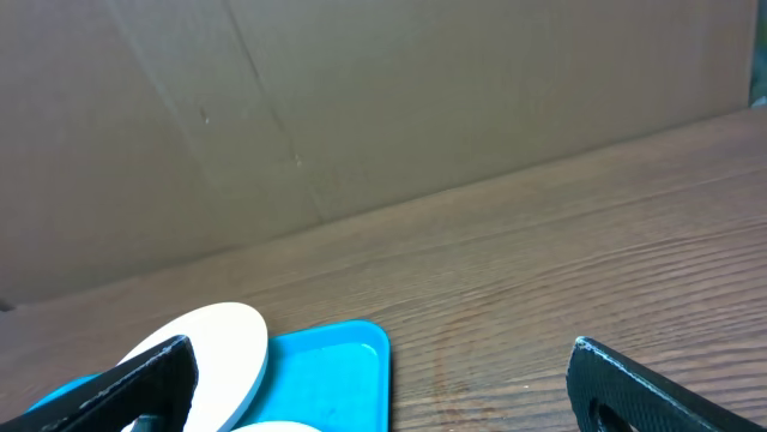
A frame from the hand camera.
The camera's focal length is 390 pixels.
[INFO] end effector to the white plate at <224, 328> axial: 26 centimetres
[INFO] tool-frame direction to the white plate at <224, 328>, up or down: Down
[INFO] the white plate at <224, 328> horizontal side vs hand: Left
